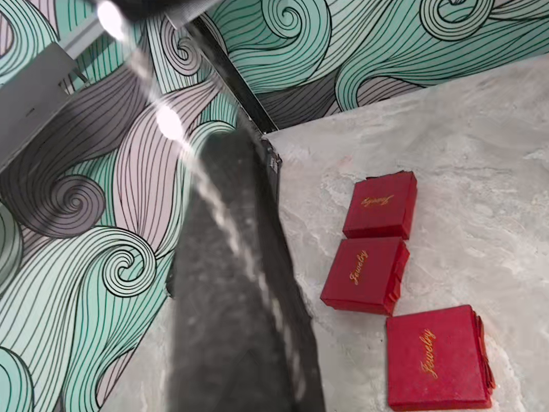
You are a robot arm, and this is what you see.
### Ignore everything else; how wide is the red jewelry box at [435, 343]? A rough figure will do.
about 0.09 m

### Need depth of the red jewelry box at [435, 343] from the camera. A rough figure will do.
about 0.33 m

